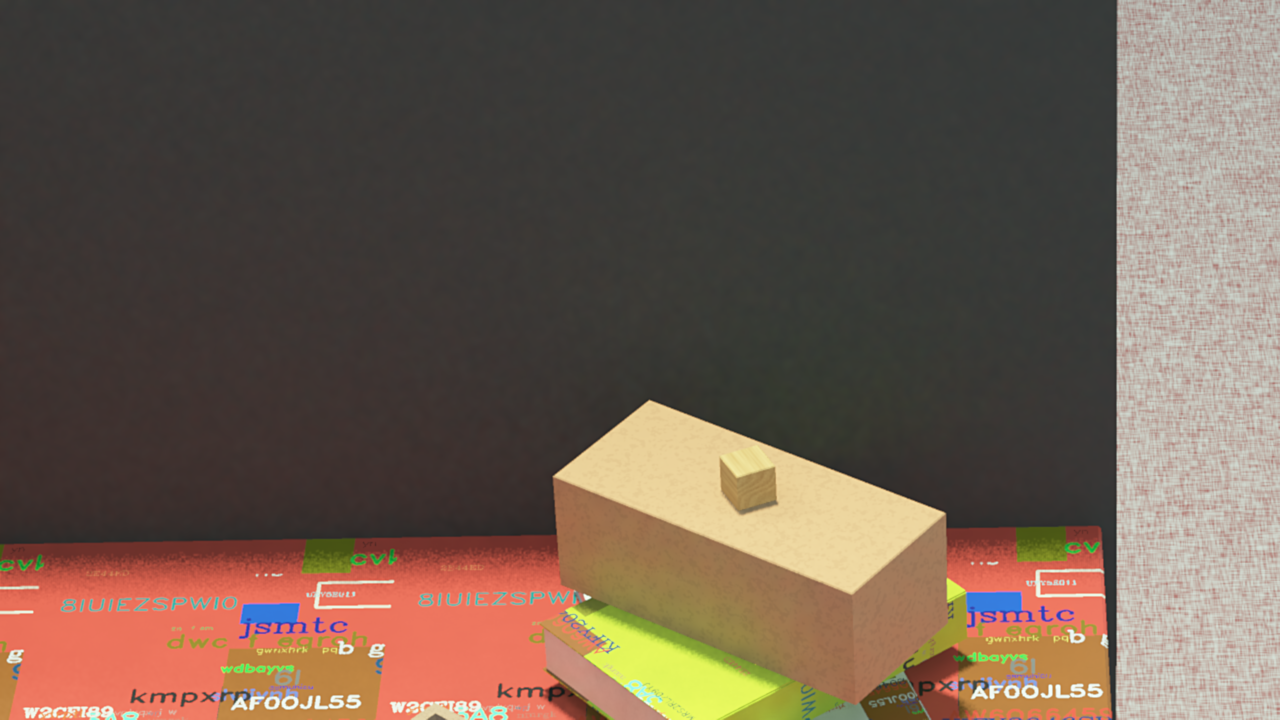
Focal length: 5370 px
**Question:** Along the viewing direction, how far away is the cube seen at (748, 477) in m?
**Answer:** 3.20 m

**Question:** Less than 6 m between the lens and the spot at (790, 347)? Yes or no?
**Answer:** Yes

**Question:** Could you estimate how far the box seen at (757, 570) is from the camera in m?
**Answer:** 3.18 m

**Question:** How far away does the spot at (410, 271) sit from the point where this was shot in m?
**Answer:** 3.32 m

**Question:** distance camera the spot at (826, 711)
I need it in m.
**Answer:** 3.24 m

